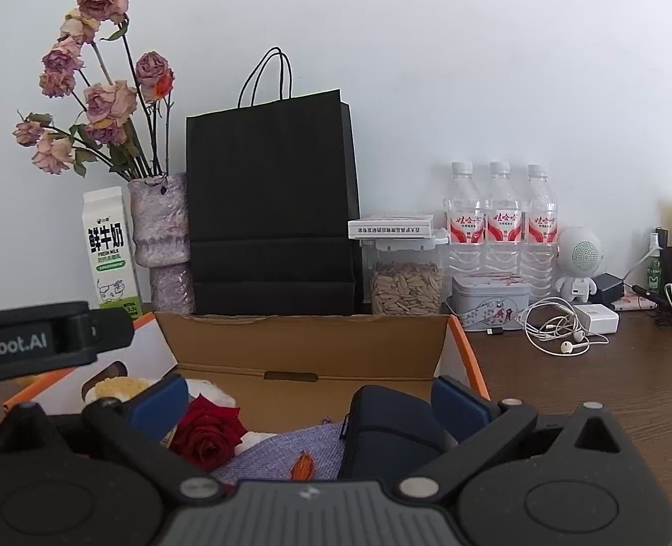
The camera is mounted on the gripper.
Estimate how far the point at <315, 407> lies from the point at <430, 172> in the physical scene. roughly 40.8 cm
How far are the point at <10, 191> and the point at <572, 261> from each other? roughly 132.4 cm
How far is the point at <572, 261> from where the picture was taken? roughly 49.8 cm
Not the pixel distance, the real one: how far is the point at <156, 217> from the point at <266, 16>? roughly 40.4 cm
